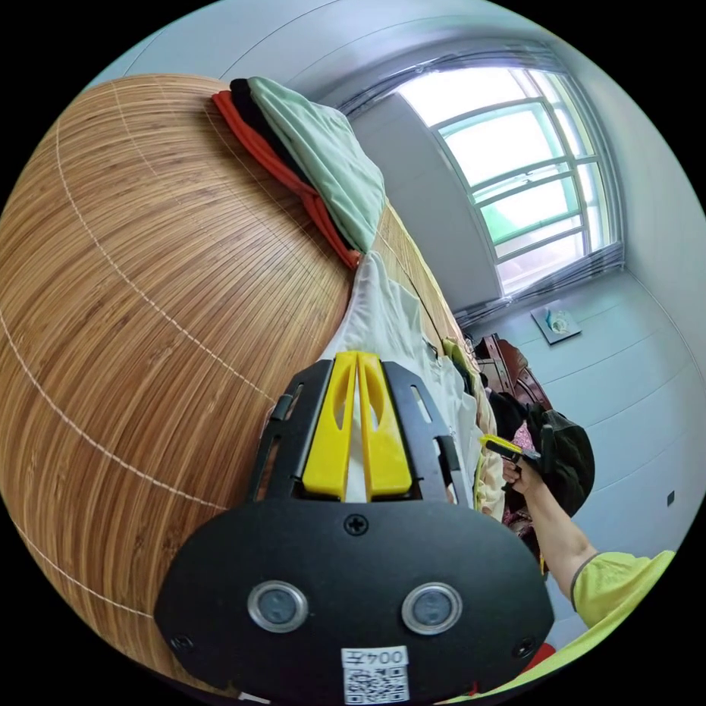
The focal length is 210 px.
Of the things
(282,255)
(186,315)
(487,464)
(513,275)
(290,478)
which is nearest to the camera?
(290,478)

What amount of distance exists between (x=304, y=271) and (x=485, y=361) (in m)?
2.385

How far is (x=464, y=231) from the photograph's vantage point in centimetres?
184.0

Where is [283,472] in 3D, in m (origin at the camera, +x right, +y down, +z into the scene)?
(-0.023, 0.039, 0.062)

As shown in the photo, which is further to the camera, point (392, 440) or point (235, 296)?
point (235, 296)

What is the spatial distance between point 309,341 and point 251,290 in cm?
6.4

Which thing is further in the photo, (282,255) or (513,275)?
(513,275)

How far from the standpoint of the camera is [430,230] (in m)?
1.911

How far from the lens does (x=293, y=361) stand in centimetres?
16.0

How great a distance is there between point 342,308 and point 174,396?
197 mm

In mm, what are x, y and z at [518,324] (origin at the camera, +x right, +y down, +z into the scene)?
(2069, -368, 2204)

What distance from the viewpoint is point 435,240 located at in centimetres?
196.9

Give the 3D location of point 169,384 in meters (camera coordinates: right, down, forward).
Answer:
(-0.090, 0.014, 0.082)

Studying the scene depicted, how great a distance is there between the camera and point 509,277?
2.215 meters

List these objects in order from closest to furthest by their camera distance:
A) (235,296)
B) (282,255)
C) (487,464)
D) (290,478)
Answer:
(290,478)
(235,296)
(282,255)
(487,464)

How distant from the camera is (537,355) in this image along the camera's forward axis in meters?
1.858

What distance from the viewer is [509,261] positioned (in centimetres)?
204.5

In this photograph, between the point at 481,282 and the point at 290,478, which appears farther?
the point at 481,282

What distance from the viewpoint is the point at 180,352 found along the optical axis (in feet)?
0.299

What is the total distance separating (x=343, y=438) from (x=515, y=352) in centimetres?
262.8

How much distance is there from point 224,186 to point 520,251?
2885 millimetres

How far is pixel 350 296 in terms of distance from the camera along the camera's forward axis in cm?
27.4

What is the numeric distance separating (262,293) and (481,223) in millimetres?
2470
